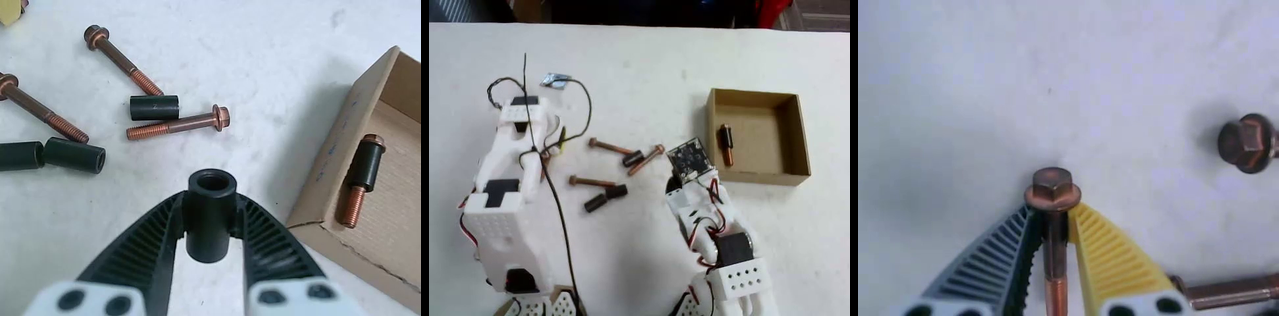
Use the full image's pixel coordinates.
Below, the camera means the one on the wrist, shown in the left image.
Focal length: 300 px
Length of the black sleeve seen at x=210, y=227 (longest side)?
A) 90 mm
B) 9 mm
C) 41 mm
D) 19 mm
C
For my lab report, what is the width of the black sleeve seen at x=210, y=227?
20 mm
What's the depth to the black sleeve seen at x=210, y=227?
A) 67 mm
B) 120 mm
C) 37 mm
B
